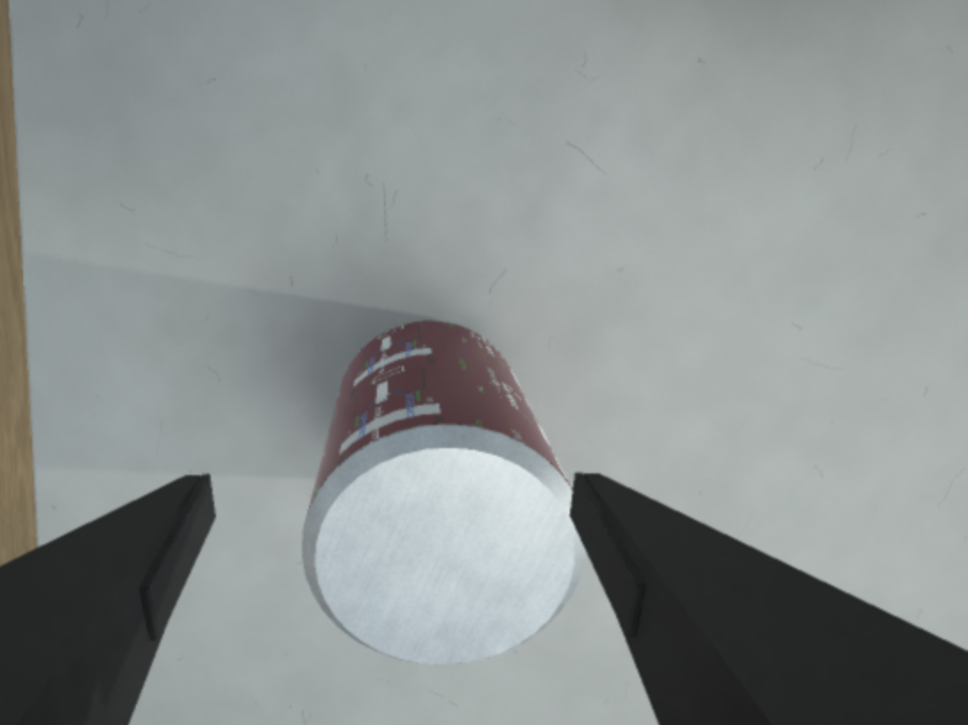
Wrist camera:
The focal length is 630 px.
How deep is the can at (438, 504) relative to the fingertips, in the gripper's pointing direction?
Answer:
4 centimetres
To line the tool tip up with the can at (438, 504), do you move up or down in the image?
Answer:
Down
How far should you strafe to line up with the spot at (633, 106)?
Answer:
8 centimetres to the right
